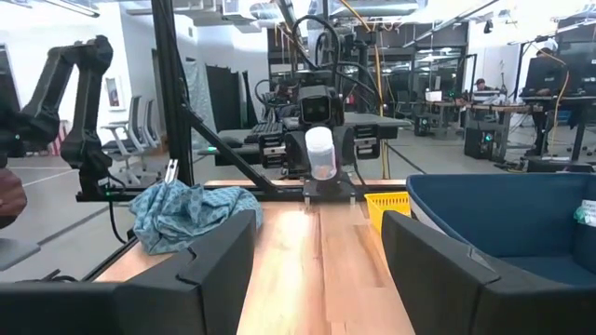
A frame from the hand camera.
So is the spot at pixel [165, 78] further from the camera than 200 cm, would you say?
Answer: No
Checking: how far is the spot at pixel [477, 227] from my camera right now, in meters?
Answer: About 0.458 m from the camera.
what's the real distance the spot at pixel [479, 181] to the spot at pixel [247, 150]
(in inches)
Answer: 30.0 in
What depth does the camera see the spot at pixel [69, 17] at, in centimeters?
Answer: It's roughly 404.1 cm from the lens.
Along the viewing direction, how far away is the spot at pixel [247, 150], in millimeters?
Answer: It's roughly 1064 mm from the lens.
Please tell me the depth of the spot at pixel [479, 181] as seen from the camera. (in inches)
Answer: The camera is 17.9 in from the spot at pixel [479, 181].
